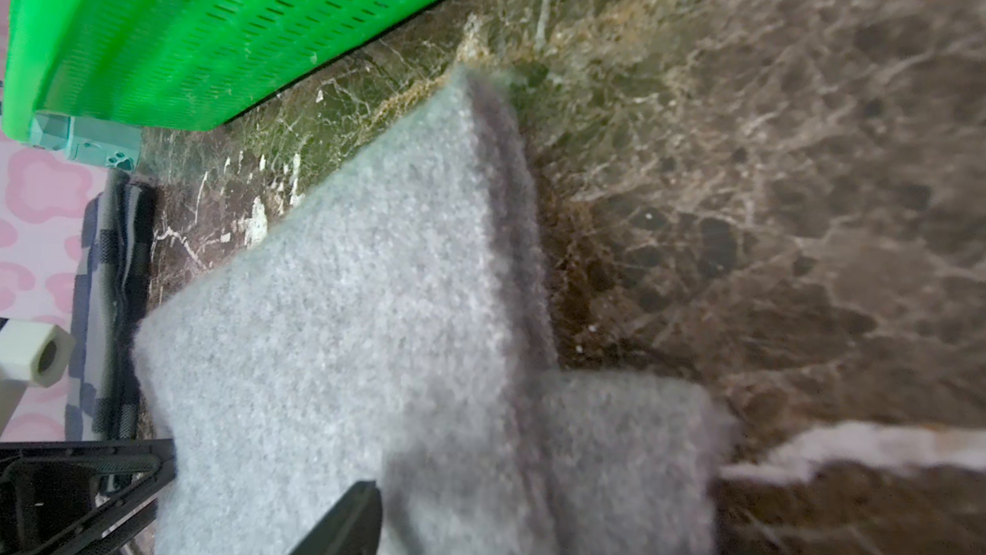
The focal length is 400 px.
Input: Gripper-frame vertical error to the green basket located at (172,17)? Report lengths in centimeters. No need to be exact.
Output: It's 10 cm up.
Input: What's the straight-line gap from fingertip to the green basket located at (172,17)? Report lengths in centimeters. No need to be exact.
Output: Around 19 cm, I'd say.
